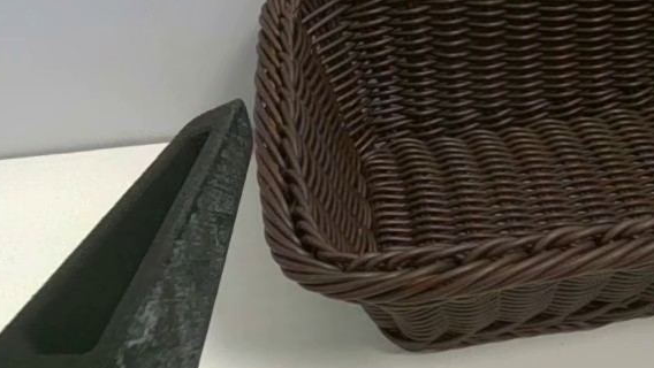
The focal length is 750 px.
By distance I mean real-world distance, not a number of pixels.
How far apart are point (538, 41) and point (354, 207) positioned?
0.442ft

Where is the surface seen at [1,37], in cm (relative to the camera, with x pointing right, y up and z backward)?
(-16.4, 7.6, -41.2)

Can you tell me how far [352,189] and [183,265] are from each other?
0.275 metres

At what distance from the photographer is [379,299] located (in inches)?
9.75

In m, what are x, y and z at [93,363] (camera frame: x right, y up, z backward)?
(-0.022, -0.017, -0.076)

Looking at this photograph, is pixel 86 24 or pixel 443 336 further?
pixel 86 24

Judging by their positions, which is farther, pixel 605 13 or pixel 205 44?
pixel 205 44

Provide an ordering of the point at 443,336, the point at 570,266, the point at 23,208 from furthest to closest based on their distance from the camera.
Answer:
the point at 23,208
the point at 443,336
the point at 570,266

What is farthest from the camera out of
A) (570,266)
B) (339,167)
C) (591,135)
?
(591,135)

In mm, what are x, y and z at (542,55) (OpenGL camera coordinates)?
(118, 70, -389)

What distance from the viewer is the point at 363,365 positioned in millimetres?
333

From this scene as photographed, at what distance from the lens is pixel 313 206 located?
29.8 centimetres

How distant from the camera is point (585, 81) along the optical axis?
1.313 ft

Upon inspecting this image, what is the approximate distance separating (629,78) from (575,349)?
168mm

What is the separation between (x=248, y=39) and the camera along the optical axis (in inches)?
16.20

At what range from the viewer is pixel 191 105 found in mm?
443

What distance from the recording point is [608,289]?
293 millimetres

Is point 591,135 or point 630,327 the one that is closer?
point 630,327

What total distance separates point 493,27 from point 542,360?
172 mm

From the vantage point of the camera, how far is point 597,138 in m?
0.394

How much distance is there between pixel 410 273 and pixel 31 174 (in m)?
0.285

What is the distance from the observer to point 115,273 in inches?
3.48
